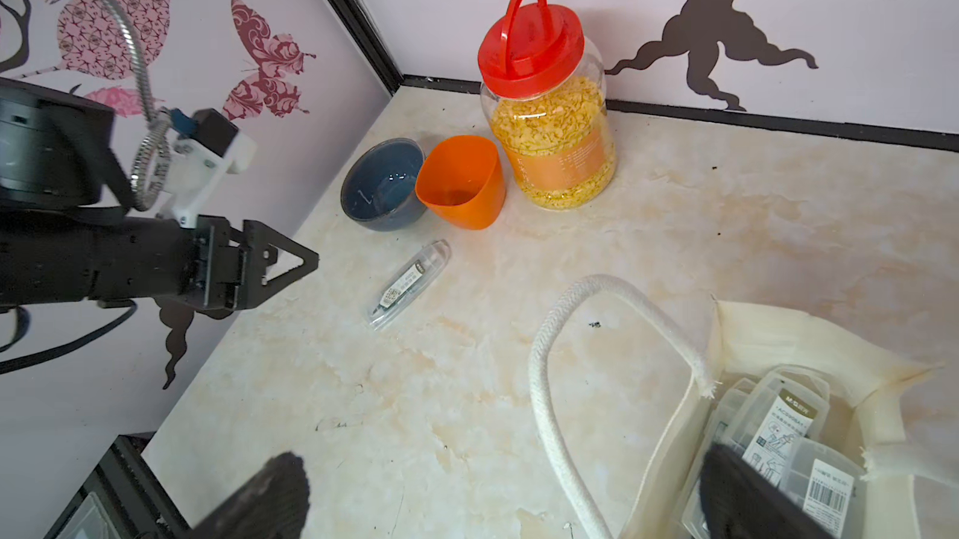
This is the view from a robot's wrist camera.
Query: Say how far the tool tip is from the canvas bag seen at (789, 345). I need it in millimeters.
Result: approximately 279 millimeters
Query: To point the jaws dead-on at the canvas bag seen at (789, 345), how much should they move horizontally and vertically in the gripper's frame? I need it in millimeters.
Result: 201 millimeters to the right, 101 millimeters down
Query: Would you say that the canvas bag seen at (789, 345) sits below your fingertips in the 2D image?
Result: no
